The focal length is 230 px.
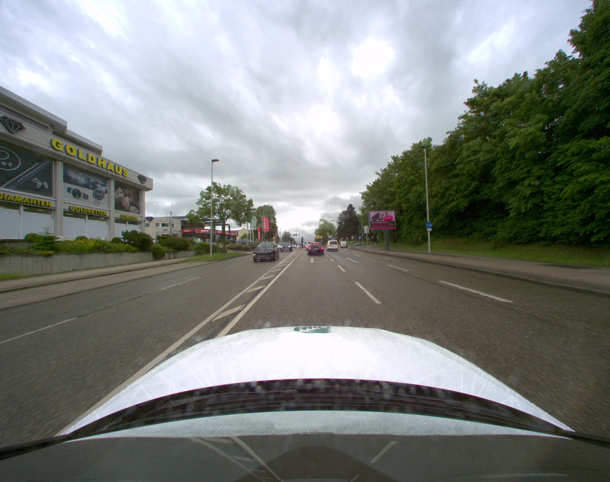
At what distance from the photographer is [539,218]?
637 inches

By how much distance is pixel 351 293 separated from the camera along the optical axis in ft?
22.0

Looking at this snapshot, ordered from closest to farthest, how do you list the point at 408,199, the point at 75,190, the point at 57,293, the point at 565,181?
the point at 57,293
the point at 565,181
the point at 75,190
the point at 408,199

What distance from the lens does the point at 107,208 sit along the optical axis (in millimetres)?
25033

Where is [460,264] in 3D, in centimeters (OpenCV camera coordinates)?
(869, 139, 1313)

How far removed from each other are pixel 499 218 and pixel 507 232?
3.59 metres

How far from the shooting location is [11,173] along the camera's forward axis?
55.3 feet

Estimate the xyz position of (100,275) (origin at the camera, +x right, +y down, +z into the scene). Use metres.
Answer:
(-11.07, 1.90, 12.09)

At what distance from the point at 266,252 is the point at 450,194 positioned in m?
18.3

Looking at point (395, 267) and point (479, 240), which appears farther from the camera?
point (479, 240)

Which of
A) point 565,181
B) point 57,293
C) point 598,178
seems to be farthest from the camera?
point 565,181

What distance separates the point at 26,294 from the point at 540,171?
26.5m

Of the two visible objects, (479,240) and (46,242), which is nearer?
(46,242)

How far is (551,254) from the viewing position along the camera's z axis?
14529 millimetres

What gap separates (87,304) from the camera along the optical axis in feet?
21.1

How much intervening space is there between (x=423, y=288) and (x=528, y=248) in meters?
15.5

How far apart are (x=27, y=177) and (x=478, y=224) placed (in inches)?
1501

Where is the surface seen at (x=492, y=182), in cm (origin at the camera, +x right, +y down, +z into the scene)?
(1738, -533, 2165)

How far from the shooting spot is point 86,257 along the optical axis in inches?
650

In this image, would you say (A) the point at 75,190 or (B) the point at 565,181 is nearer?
(B) the point at 565,181

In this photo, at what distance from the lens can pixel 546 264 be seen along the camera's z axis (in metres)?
11.0

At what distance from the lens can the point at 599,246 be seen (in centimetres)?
1276

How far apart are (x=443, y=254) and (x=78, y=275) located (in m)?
24.7
